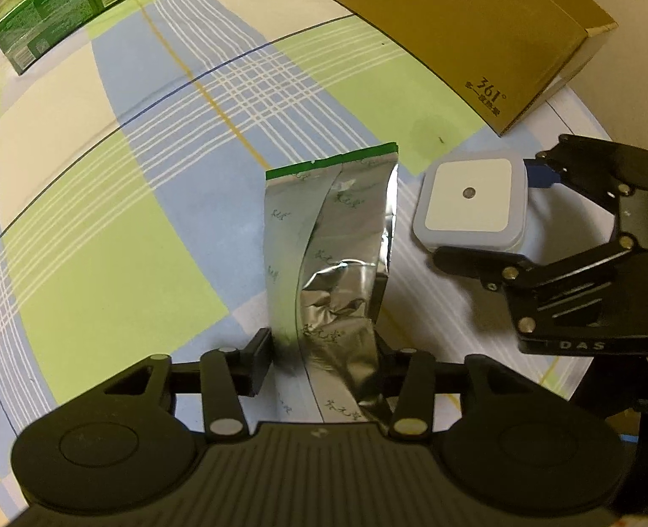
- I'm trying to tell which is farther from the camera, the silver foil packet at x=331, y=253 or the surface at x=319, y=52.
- The surface at x=319, y=52
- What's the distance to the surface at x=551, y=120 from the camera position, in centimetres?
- Roughly 24.2 centimetres
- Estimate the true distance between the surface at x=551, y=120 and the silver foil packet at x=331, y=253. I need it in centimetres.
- Roughly 30.2 centimetres
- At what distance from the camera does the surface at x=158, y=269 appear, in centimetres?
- Roughly 17.1 centimetres
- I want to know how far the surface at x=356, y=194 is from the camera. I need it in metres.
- Roughly 0.137 metres
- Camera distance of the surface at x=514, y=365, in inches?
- Roughly 7.1 inches
